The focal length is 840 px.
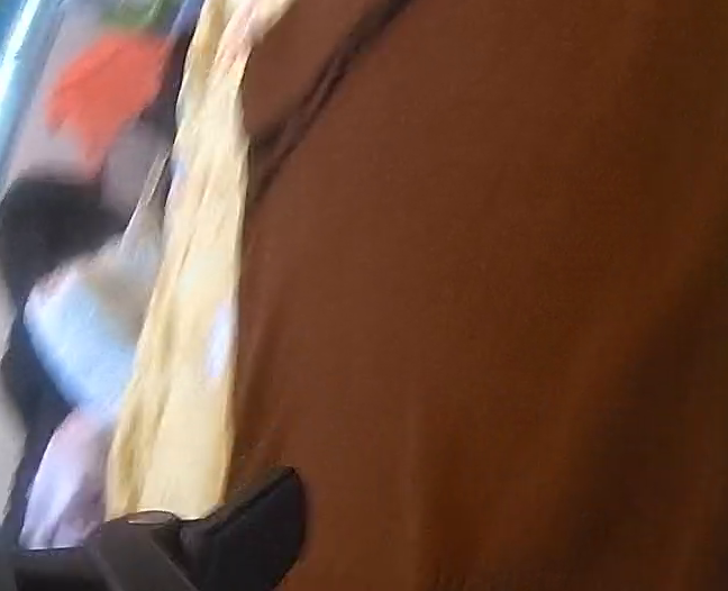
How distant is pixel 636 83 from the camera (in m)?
0.185

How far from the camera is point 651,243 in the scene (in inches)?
6.64

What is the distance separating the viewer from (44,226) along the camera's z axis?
1198mm

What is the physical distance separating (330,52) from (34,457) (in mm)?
1101

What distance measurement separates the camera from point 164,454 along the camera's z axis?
679mm

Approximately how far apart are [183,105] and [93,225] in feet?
1.294

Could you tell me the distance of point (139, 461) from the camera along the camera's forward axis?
750 mm

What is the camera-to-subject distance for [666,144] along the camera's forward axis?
0.565ft

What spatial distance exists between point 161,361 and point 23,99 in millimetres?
2108

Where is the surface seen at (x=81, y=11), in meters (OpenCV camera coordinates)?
(-0.999, -0.947, 2.646)

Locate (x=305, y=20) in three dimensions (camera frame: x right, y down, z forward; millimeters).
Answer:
(-41, -172, 512)

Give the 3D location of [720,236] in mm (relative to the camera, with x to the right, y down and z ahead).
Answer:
(69, -12, 151)

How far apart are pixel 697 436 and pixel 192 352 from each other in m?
0.564

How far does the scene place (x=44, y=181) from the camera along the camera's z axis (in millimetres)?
1263

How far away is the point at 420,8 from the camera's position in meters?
0.336

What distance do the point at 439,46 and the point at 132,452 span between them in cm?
60.4

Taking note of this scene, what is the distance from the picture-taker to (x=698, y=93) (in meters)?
0.167
